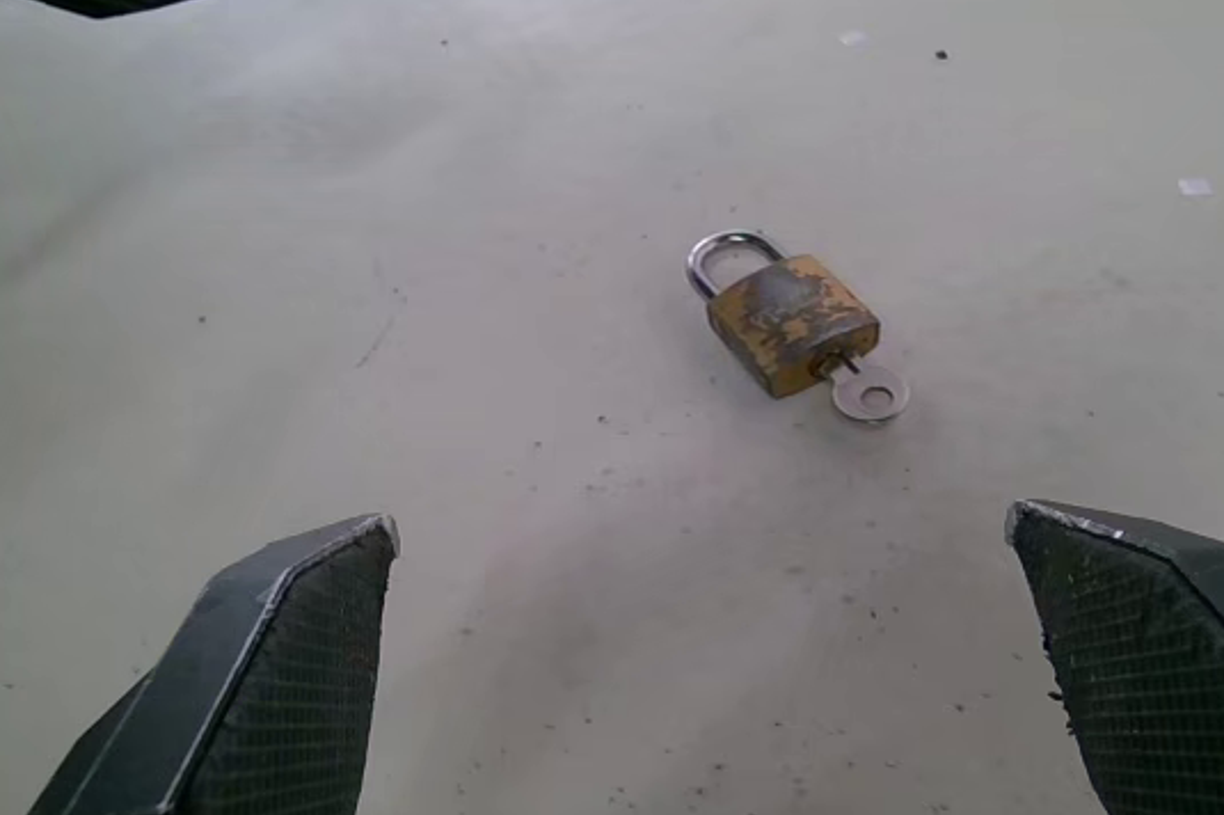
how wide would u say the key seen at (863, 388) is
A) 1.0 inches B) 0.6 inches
B) 0.6 inches
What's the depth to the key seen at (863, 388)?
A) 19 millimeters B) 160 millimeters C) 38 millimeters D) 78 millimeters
B) 160 millimeters
